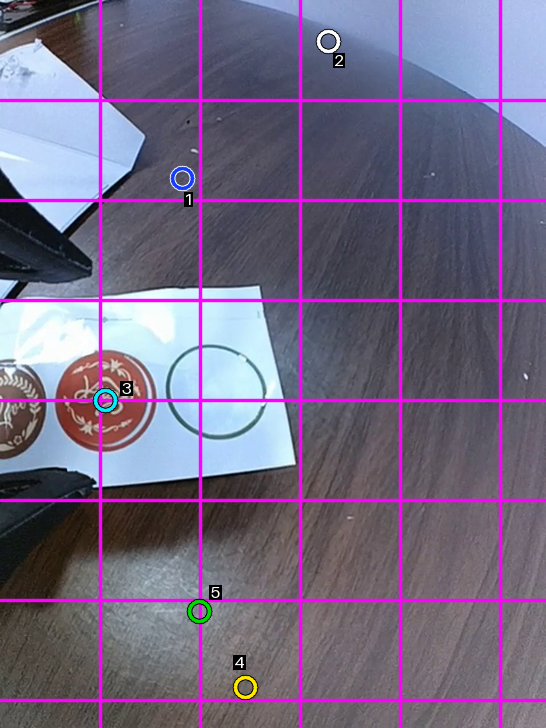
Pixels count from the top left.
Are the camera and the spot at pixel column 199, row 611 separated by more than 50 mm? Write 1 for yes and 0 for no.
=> 1
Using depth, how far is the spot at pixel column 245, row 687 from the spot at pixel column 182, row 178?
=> As the crow flies, the spot at pixel column 245, row 687 to the spot at pixel column 182, row 178 is 201 mm.
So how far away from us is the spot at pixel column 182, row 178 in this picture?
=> The distance from the camera to the spot at pixel column 182, row 178 is 162 mm.
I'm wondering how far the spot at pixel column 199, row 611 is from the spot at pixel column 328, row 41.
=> The actual distance between the spot at pixel column 328, row 41 and the spot at pixel column 199, row 611 is close to 472 mm.
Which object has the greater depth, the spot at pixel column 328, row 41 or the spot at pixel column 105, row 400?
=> Looking at the spot at pixel column 328, row 41 and the spot at pixel column 105, row 400, the one further back is the spot at pixel column 328, row 41.
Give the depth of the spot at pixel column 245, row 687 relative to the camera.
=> The spot at pixel column 245, row 687 is at a depth of 88 mm.
